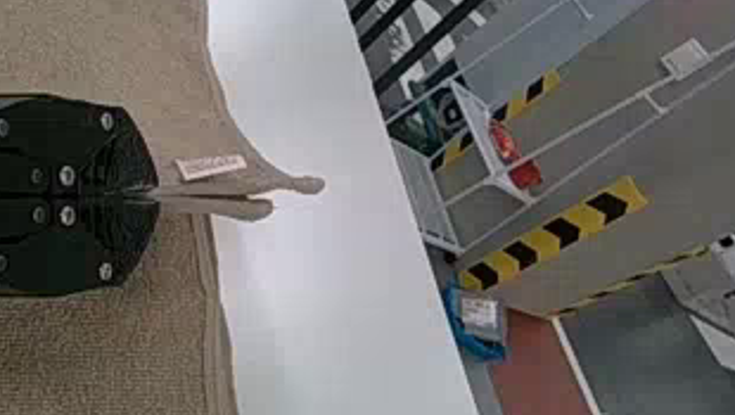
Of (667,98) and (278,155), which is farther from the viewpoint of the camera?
(667,98)

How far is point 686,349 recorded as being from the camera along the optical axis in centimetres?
474.7

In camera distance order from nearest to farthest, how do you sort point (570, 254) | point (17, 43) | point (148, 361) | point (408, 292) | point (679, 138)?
point (148, 361) < point (17, 43) < point (408, 292) < point (679, 138) < point (570, 254)

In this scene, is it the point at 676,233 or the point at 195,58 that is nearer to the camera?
the point at 195,58

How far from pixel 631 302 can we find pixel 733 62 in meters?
3.128

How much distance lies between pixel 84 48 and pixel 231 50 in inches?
5.98

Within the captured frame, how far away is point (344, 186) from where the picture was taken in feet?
1.495

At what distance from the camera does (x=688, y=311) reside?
18.847 feet

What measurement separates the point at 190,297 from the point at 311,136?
0.230 m

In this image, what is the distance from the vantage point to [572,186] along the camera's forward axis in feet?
6.792

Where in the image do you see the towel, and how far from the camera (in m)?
(93, 382), 0.209 m

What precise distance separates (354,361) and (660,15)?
219.5cm

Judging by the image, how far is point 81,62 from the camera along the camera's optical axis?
29.6cm

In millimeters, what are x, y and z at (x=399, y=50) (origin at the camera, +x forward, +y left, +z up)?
(3454, -206, 1054)

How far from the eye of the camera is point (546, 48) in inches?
92.10

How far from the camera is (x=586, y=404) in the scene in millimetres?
2636

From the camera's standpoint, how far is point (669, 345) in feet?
14.517

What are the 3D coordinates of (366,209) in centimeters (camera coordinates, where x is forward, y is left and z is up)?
(45.8, 0.2, -0.2)
